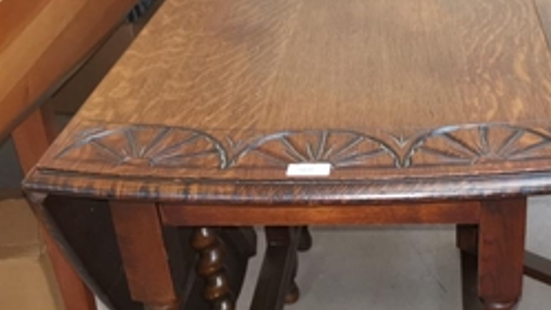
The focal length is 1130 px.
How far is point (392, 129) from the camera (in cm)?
137.6
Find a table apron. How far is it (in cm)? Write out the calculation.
Position in the image: (321, 213)
Edges: (160, 215), (479, 213)
Size in pixels = √((479 - 160)² + (215 - 213)²) = 319 px
True size ≈ 38.2 cm
Distance from the camera = focal length × true size / size in pixels = 1130 × 38.2 / 319 = 135.3 cm
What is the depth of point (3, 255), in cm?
204.1
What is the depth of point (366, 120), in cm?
139.4
